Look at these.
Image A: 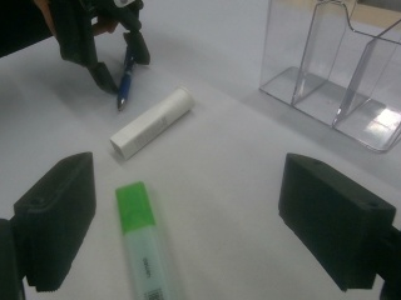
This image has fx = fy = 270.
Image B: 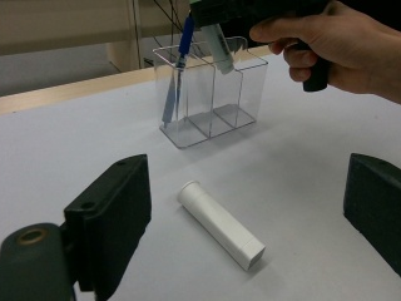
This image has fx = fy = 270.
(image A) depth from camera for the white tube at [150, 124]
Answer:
The distance from the camera to the white tube at [150, 124] is 25.0 centimeters.
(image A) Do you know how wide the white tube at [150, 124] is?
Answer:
For the white tube at [150, 124], the width is 2.5 centimeters.
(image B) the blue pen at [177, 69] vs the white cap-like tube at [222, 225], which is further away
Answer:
Comparing how far the blue pen at [177, 69] and the white cap-like tube at [222, 225] are from the camera, the farther is the blue pen.
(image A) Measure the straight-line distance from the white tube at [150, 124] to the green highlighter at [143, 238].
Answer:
The direct distance between the white tube at [150, 124] and the green highlighter at [143, 238] works out to 10.6 centimeters.
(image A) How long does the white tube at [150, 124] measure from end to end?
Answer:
In the real world, the longest dimension of the white tube at [150, 124] is about 9.1 centimeters.
